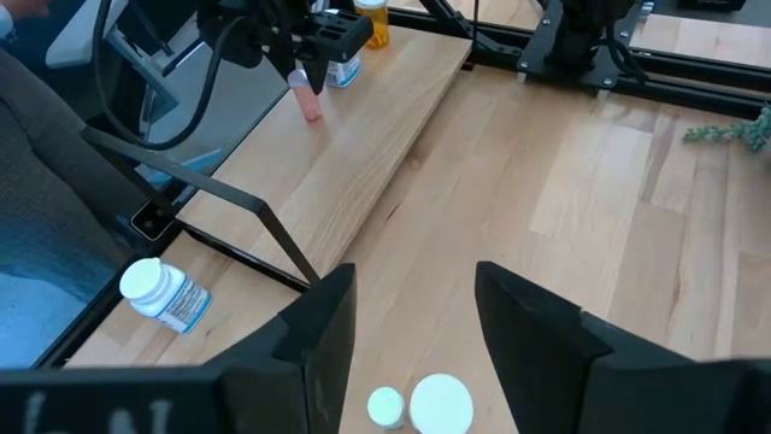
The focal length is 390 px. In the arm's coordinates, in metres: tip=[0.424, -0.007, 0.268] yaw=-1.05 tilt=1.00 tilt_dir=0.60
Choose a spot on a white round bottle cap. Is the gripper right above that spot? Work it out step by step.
White round bottle cap: pixel (440, 402)
Spot straight below the gripper: (433, 414)
Error right in the image ≈ 0.006 m
Error up in the image ≈ 0.008 m
Image right, in the arm's axes = (cos(yaw), sin(yaw)) = (cos(-1.05), sin(-1.05)) = (0.498, -0.867)
Image up, in the arm's axes = (-sin(yaw), cos(yaw)) = (0.867, 0.498)
Move = error right × image right + error up × image up = 0.006 × (0.498, -0.867) + 0.008 × (0.867, 0.498) = (0.010, -0.001) m
New position = tip + move = (0.424, -0.007) + (0.010, -0.001) = (0.434, -0.008) m
Distance to move = √(0.010² + (-0.001)²) = 0.010 m
Lined up (within 0.02 m)? 0.010 < 0.02, so yes
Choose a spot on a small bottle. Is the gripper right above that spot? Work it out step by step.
Small bottle: pixel (170, 299)
Spot straight below the gripper: (433, 414)
Error right in the image ≈ -0.240 m
Error up in the image ≈ 0.103 m
Image right, in the arm's axes = (cos(yaw), sin(yaw)) = (cos(-1.05), sin(-1.05)) = (0.498, -0.867)
Image up, in the arm's axes = (-sin(yaw), cos(yaw)) = (0.867, 0.498)
Move = error right × image right + error up × image up = -0.240 × (0.498, -0.867) + 0.103 × (0.867, 0.498) = (-0.030, 0.259) m
New position = tip + move = (0.424, -0.007) + (-0.030, 0.259) = (0.394, 0.252) m
Distance to move = √((-0.030)² + 0.259²) = 0.261 m
Lined up (within 0.02 m)? 0.261 ≥ 0.02, so no
